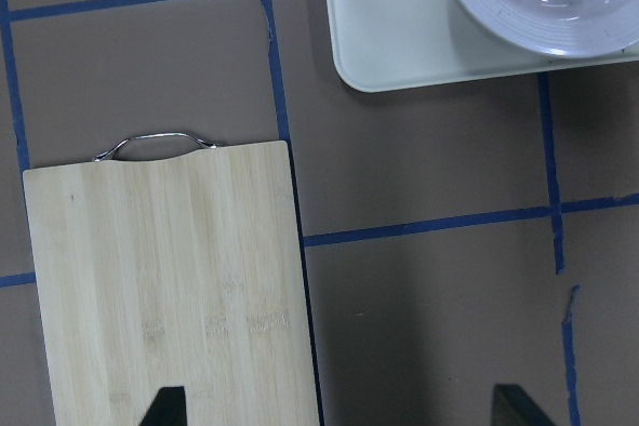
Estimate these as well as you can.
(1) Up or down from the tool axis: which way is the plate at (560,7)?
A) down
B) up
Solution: B
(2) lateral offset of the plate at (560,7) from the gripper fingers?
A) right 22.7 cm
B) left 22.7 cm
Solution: A
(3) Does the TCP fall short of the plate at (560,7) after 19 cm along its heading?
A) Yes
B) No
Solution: A
